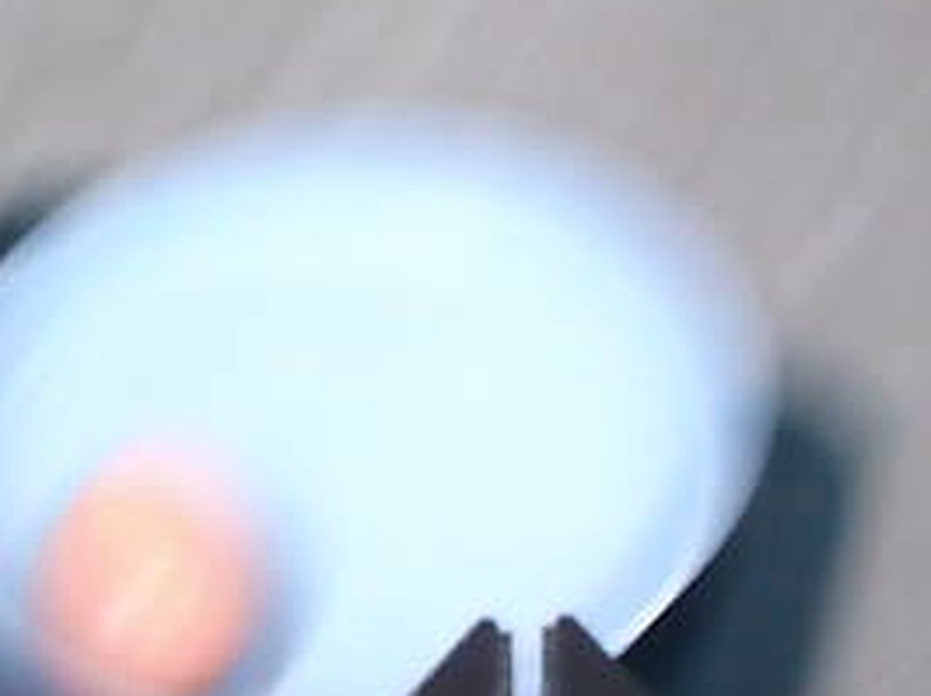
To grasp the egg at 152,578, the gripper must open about 2.0 inches.
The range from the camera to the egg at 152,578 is 12.6 inches.
